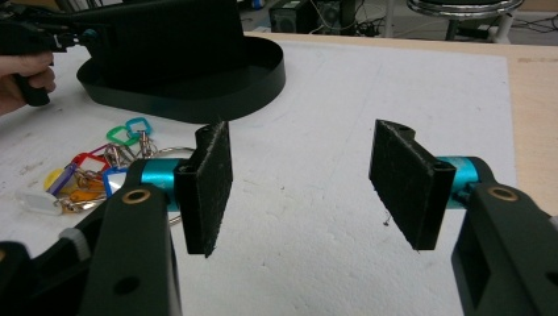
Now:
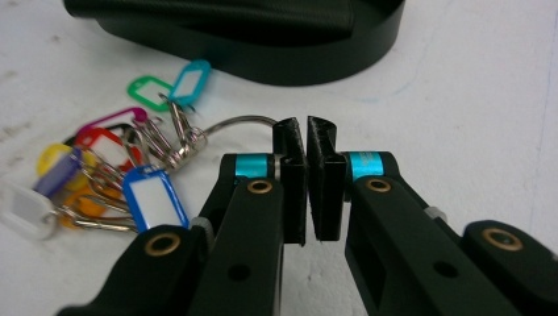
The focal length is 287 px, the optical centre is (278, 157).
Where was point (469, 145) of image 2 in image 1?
[309, 143]
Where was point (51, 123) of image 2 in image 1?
[56, 160]
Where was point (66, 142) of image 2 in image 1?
[65, 167]
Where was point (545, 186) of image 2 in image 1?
[344, 159]
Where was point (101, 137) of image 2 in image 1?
[89, 159]
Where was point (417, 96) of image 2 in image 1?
[287, 121]
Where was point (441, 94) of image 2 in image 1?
[302, 118]
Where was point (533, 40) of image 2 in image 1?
[364, 82]
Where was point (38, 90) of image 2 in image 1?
[48, 142]
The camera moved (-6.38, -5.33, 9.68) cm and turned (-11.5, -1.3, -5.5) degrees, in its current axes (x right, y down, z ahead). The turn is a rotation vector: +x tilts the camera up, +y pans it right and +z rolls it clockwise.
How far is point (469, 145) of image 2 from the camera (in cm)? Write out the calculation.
In image 1: (309, 143)
Lens distortion: small
With the camera's turn undone = (309, 143) rotated by (11.5, 1.3, 5.5) degrees = (321, 87)
Parallax in x = 321 - 469 = -148 px
Pixels from centre = 321 - 278 = 43 px
Depth = (focal length * move right - pixels from centre * move ahead) / parallax = (287 * (-6.38) - 43 * 9.68) / (-148) = (-1831.06 - 416.24) / (-148) = -2247.3 / (-148) = 15.2 cm
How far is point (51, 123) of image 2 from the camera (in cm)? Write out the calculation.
In image 1: (56, 160)
Lens distortion: small
With the camera's turn undone = (56, 160) rotated by (11.5, 1.3, 5.5) degrees = (64, 81)
Parallax in y = 81 - 123 = -42 px
Pixels from centre = 81 - 157 = -76 px
Depth = (focal length * move down - pixels from centre * move ahead) / parallax = (287 * (-5.33) - (-76) * 9.68) / (-42) = (-1529.71 - (-735.68)) / (-42) = -794.03 / (-42) = 18.9 cm
